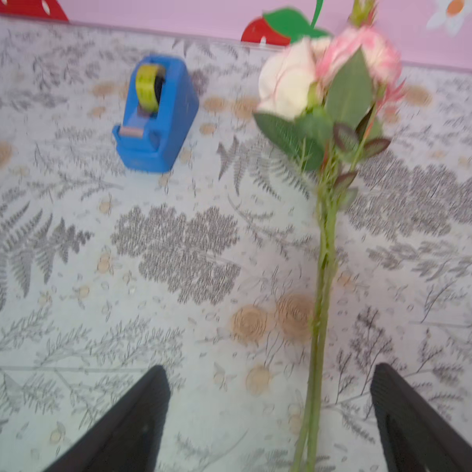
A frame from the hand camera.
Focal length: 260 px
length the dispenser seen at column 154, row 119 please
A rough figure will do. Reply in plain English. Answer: Approximately 123 mm.
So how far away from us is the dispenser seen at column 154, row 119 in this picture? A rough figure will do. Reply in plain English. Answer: That's 277 mm.
